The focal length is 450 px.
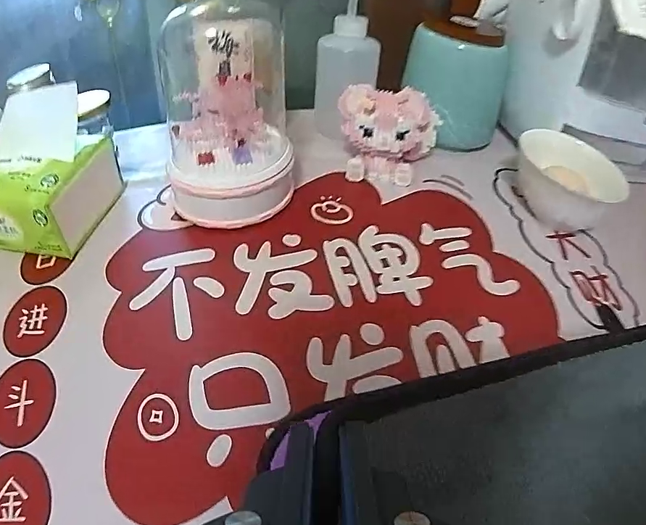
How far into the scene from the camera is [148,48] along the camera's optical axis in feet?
1.475

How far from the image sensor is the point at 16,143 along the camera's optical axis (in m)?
0.304

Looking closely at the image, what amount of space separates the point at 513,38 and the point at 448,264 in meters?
0.296

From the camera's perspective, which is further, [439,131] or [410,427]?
[439,131]

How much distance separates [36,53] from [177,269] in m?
0.355

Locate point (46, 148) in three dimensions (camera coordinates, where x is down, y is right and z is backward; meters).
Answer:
(-0.100, -0.221, -0.303)

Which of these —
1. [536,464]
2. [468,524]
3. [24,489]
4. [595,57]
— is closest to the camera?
[468,524]

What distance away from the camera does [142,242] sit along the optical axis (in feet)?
1.105

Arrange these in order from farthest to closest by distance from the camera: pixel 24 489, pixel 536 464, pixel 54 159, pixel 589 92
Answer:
pixel 589 92, pixel 54 159, pixel 24 489, pixel 536 464

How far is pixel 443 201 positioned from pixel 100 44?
0.417 metres

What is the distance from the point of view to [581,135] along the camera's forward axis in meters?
0.400

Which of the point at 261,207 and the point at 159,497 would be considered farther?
the point at 261,207

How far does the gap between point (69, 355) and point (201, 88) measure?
0.697 ft

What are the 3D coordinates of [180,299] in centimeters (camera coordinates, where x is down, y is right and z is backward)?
(2.4, -9.9, -29.8)

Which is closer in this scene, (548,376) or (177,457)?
(548,376)

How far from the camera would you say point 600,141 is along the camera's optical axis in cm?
40.8

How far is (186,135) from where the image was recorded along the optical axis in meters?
0.327

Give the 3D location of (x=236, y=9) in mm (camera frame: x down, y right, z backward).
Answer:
(-182, -59, -277)

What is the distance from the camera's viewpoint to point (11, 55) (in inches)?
15.38

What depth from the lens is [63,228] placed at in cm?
30.3

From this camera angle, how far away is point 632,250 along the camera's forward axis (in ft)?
1.241

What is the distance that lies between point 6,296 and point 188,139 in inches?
7.59

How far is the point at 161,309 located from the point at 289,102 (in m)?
0.301
